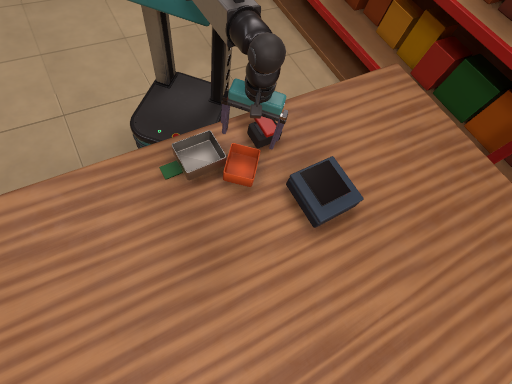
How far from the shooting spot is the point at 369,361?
2.520 feet

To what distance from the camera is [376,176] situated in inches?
40.99

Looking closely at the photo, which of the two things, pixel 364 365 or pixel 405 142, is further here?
pixel 405 142

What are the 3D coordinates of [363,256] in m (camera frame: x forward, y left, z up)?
(0.897, -0.340, -0.204)

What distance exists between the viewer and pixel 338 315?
808mm

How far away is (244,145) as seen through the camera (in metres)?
1.011

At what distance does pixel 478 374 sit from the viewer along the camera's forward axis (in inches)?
31.36

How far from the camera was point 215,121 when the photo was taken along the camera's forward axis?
5.565ft

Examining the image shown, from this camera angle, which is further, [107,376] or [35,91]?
[35,91]

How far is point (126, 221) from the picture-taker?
83.1cm

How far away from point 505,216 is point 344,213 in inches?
25.01

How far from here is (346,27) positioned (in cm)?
219.4

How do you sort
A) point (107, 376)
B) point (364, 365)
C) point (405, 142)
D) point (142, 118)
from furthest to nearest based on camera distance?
point (142, 118) → point (405, 142) → point (364, 365) → point (107, 376)

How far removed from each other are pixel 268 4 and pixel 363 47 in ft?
3.847

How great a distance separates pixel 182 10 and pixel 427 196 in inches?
43.52

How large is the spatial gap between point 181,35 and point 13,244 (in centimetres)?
215.8

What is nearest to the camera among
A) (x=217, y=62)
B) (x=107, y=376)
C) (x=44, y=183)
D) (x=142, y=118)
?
(x=107, y=376)

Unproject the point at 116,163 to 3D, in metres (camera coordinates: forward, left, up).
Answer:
(0.906, 0.445, 0.091)

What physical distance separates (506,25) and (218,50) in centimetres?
149.1

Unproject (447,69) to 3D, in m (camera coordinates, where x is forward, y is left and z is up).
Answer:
(1.844, -1.244, 0.796)

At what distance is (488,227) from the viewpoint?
1019mm

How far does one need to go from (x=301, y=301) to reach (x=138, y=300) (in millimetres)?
444

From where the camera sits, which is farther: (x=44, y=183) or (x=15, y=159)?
(x=15, y=159)
